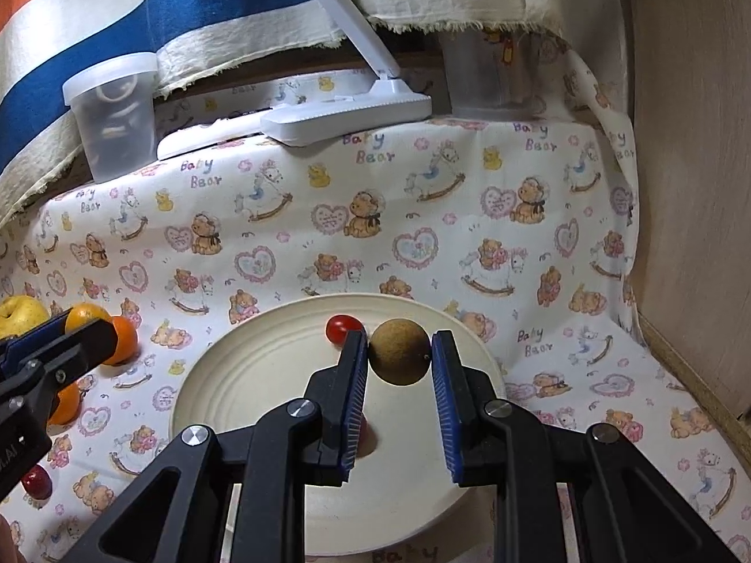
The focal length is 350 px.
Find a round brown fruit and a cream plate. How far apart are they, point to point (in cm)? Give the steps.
Round brown fruit: at (400, 345), depth ≈ 11.7 cm
Cream plate: at (400, 488), depth ≈ 14.7 cm
Gap in the image plane ≈ 8.6 cm
Depth gap = 14.7 - 11.7 = 3.0 cm
Straight-line distance = sqrt(gap in the image plane^2 + depth gap^2) = sqrt(8.6^2 + 3.0^2) = 9.1 cm
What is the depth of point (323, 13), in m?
0.277
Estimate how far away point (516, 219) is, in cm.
27.0
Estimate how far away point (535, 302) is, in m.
0.269
